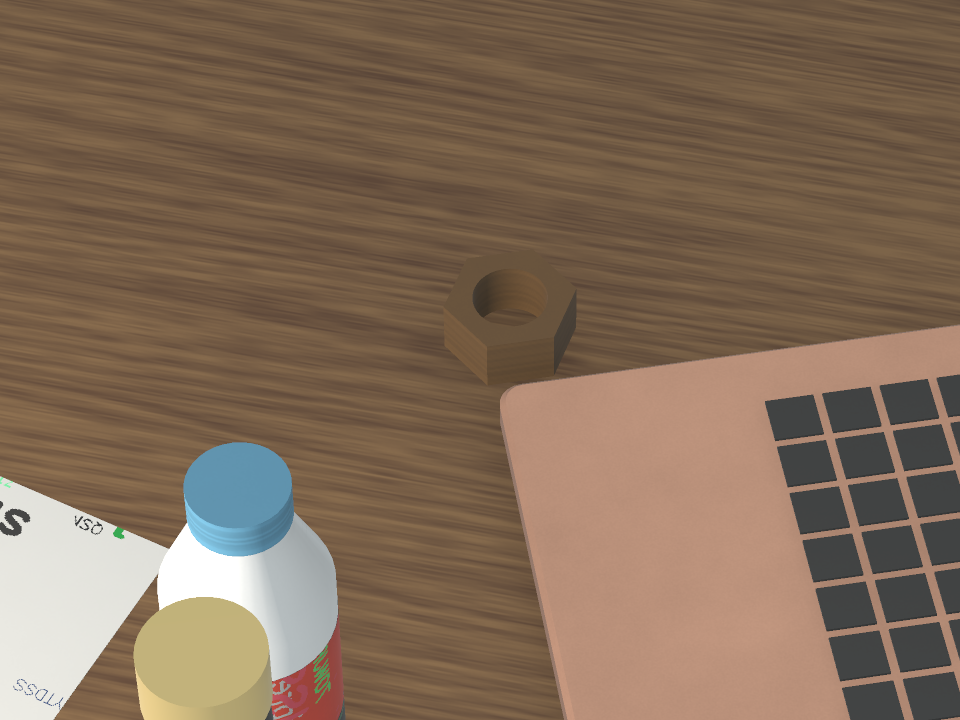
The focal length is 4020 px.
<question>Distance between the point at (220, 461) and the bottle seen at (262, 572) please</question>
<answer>0.1 ft.</answer>
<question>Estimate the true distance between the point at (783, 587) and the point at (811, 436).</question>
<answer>0.2 ft.</answer>
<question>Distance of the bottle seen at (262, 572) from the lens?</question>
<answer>3.7 ft.</answer>
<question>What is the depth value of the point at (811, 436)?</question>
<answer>4.2 ft.</answer>
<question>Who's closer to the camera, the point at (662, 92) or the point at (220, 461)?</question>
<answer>The point at (220, 461).</answer>
